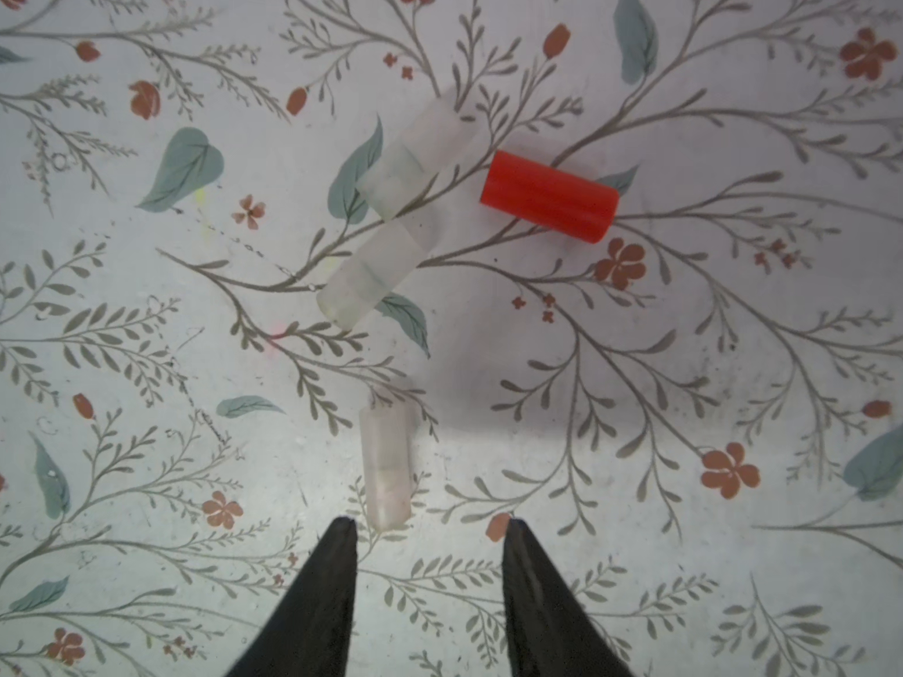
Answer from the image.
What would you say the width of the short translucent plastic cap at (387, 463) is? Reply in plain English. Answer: 1.8 cm wide.
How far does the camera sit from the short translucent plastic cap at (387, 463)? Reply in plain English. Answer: It's roughly 13.6 cm from the lens.
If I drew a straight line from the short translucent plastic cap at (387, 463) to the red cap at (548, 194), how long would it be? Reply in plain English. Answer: 9.7 cm
